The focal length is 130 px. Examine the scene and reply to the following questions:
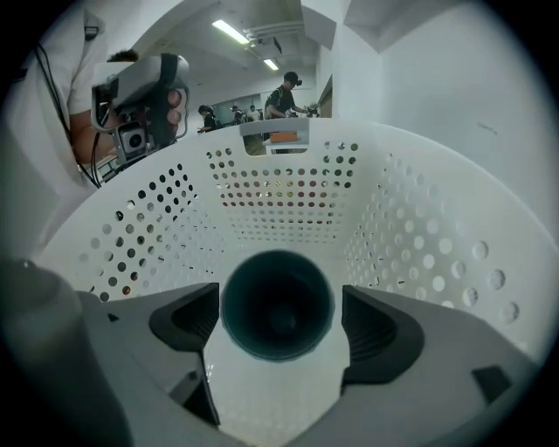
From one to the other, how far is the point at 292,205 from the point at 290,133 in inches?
46.84

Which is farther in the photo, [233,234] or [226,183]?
[233,234]

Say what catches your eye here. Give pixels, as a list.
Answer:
- cup [278,304]

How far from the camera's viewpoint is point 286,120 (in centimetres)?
12.9

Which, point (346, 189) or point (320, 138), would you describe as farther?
point (346, 189)

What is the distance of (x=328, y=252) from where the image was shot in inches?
10.25

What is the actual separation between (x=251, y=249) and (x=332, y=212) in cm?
18.6

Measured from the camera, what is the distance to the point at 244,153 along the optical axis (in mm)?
159

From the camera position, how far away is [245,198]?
204 mm

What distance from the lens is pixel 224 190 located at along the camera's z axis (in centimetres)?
19.9

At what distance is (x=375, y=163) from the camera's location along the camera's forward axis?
141 millimetres

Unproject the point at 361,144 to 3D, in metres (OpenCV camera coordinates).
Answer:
(0.099, -0.093, 0.128)

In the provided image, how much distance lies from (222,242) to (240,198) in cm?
13.2

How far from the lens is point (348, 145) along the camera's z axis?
0.435 ft

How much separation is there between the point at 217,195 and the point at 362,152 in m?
0.222

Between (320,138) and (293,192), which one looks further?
(293,192)

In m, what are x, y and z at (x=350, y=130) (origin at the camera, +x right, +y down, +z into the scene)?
(0.083, -0.105, 0.121)

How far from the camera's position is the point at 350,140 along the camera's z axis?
12.8 centimetres
